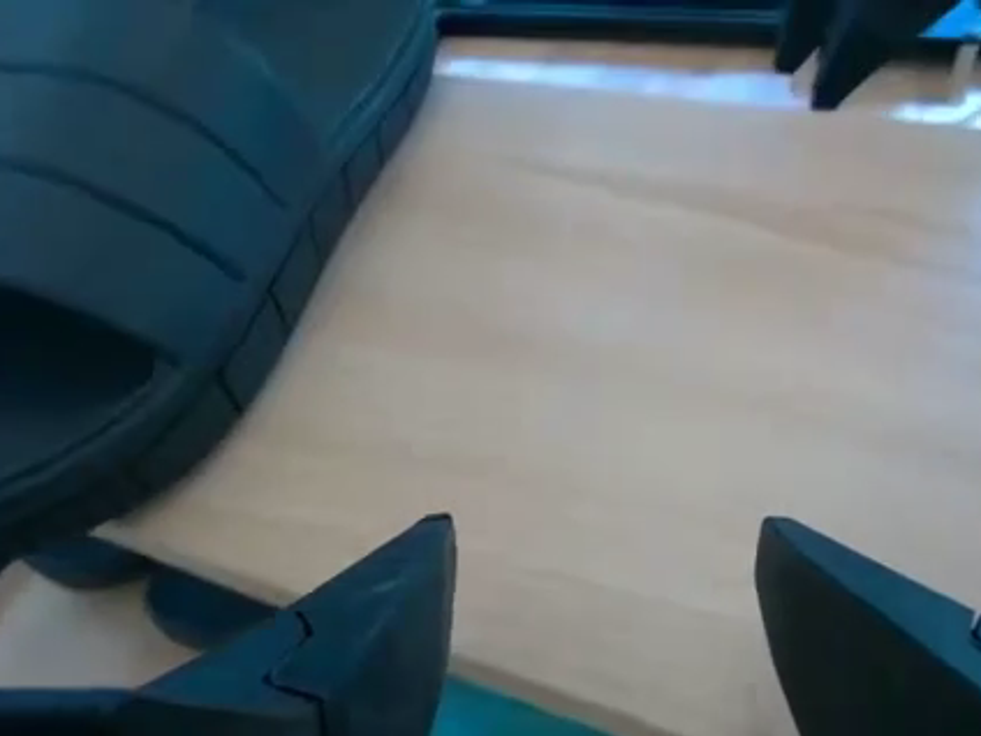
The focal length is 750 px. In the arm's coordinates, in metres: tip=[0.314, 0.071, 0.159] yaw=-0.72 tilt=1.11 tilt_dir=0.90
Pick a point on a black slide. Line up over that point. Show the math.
Black slide: pixel (52, 278)
Spot straight below the gripper: (612, 631)
Offset right in the image ≈ -0.099 m
Offset up in the image ≈ 0.052 m
Image right, in the arm's axes = (cos(yaw), sin(yaw)) = (cos(-0.72), sin(-0.72)) = (0.752, -0.659)
Image up, in the arm's axes = (-sin(yaw), cos(yaw)) = (0.659, 0.752)
Move = offset right · image right + offset up · image up = -0.099 · (0.752, -0.659) + 0.052 · (0.659, 0.752) = (-0.040, 0.104) m
Goal = tip + move = (0.314, 0.071) + (-0.040, 0.104) = (0.274, 0.175) m
Length of the move = √((-0.040)² + 0.104²) = 0.111 m
Lined up before moving (within 0.02 m)? 0.111 ≥ 0.02, so no
